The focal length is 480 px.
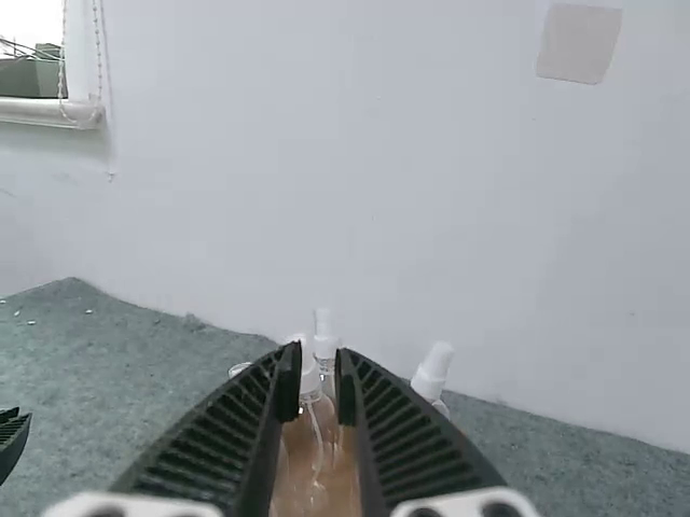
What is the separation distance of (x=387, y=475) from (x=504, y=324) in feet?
1.487

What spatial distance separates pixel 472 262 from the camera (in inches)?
19.87

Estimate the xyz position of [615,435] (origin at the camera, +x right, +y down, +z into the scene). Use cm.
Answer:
(26.3, 17.9, 49.5)

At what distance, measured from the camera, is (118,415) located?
18.82 inches

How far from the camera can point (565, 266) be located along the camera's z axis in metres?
0.470

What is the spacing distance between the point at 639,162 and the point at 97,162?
0.652 meters

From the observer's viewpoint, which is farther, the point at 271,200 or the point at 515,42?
the point at 271,200

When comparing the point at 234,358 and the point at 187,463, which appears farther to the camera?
the point at 234,358

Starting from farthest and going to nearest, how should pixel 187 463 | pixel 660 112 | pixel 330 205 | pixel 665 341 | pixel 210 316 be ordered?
pixel 210 316 > pixel 330 205 > pixel 665 341 > pixel 660 112 > pixel 187 463

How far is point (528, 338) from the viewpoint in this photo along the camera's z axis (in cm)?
50.4

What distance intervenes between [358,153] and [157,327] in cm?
36.2

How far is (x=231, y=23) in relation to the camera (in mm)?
535

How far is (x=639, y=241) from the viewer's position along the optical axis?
1.439 ft

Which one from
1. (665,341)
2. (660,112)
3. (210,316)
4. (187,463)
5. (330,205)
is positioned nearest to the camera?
(187,463)

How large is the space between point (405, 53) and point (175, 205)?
35.6cm

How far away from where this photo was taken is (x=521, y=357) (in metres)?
0.513

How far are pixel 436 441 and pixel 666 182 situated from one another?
423mm

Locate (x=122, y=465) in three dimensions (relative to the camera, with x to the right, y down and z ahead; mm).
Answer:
(-199, 176, 416)

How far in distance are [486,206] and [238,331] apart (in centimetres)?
36.8

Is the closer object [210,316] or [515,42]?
[515,42]

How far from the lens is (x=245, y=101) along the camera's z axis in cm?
55.6

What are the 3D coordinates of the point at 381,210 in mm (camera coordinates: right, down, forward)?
(28, -53, 528)

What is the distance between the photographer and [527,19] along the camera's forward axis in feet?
1.388
